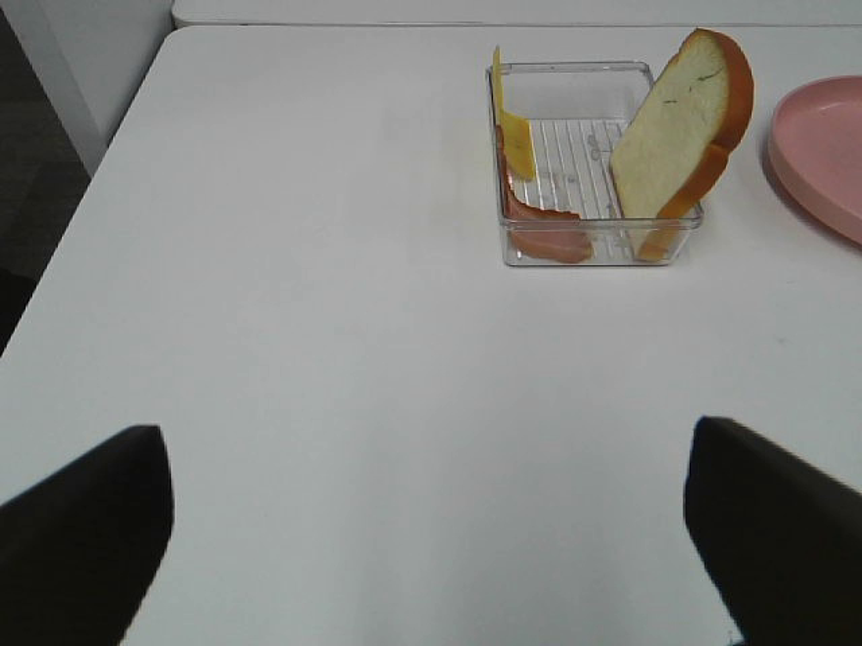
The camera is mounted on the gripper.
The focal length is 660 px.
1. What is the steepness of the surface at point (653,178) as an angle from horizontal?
76°
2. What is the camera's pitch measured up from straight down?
37°
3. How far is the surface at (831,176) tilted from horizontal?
1°
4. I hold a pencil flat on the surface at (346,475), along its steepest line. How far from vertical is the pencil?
90°
